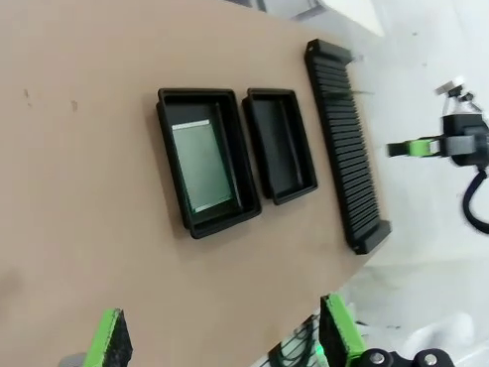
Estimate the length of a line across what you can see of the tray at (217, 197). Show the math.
True span ≈ 18.5 cm
Edges: (192, 89), (225, 228)
Span in the image = sqrt((225 - 192)^2 + (228 - 89)^2) = 143 px
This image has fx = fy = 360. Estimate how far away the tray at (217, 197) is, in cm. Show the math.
Distance from the camera = focal length * true span / span in the image = 360 * 18.5 / 143 = 46.6 cm
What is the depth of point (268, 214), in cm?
57.0
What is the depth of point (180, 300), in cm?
42.8
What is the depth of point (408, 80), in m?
1.62
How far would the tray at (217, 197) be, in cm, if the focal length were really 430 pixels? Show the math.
Distance from the camera = focal length * true span / span in the image = 430 * 18.5 / 143 = 55.6 cm
